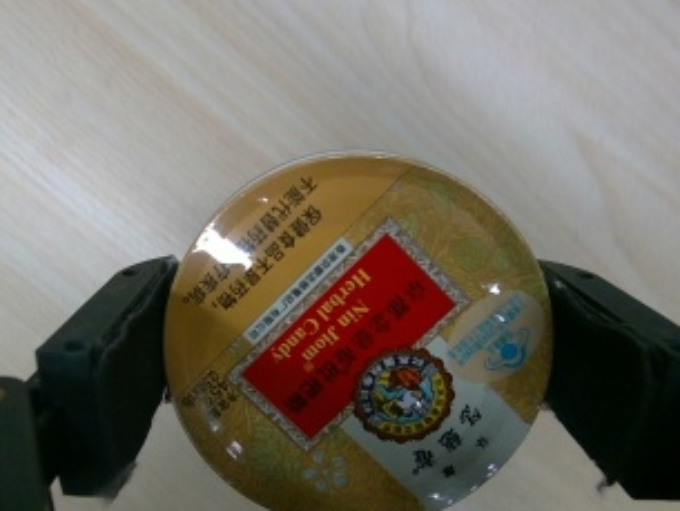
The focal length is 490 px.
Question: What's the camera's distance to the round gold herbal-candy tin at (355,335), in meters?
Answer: 0.074 meters

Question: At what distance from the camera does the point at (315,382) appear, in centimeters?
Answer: 7.6 centimeters

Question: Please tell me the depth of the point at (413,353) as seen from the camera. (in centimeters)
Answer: 7.6 centimeters

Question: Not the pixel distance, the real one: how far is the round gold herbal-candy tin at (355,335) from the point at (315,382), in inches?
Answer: 0.4 inches

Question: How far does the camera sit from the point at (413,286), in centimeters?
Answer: 7.4 centimeters

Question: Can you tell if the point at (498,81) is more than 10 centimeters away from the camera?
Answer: yes

